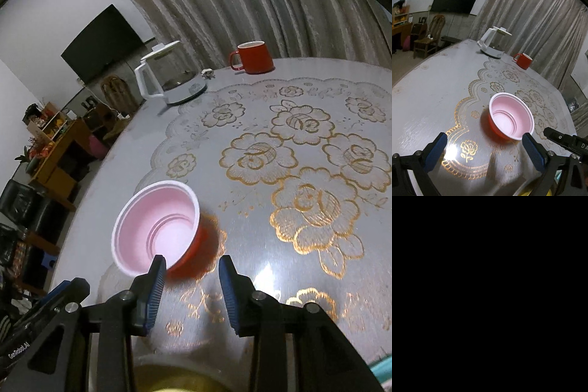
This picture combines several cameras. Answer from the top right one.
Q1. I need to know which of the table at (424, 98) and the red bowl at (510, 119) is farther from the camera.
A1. the red bowl

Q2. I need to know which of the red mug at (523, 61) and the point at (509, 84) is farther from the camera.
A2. the red mug at (523, 61)

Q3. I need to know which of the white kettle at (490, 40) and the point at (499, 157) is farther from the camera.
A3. the white kettle at (490, 40)

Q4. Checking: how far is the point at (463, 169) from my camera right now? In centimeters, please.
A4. about 12.5 cm

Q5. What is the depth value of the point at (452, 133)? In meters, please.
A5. about 0.163 m

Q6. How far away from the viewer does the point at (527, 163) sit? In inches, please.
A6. about 7.0 in

